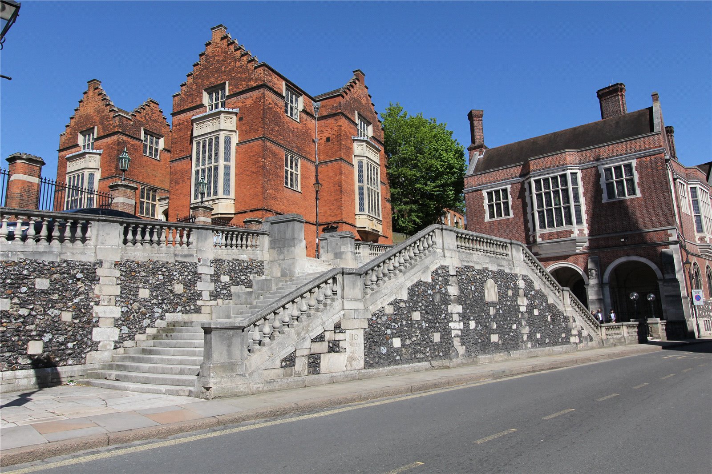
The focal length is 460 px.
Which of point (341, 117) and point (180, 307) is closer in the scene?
point (180, 307)

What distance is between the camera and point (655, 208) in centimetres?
2752

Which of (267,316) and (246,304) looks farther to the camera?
(246,304)

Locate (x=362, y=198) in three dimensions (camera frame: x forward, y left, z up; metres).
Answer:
(31.34, -0.44, 2.62)

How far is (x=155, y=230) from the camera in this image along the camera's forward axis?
543 inches

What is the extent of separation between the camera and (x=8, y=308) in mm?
10797

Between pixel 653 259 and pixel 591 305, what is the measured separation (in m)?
4.38

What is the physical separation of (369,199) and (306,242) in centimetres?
618

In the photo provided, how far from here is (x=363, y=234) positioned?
31.0 m

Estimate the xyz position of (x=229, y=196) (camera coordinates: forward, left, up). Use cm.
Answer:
(2578, 710, 228)

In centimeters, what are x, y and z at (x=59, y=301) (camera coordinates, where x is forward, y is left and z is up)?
(1158, 746, -162)

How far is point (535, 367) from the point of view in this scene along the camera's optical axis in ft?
47.7

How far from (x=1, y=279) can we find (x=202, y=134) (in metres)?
17.6

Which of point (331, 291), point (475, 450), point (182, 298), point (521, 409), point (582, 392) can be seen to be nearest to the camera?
point (475, 450)

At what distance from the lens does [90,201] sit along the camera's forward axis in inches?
1128

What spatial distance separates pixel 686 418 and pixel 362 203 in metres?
24.8

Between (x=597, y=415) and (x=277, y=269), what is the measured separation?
37.1 feet

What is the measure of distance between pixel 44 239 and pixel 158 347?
395 cm

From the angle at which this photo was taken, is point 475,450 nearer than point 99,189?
Yes

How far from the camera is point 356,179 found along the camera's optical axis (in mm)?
31312

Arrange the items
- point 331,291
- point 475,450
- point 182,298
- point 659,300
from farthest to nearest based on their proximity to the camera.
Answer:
1. point 659,300
2. point 182,298
3. point 331,291
4. point 475,450

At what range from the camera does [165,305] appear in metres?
13.6

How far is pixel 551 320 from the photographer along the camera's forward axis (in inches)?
784
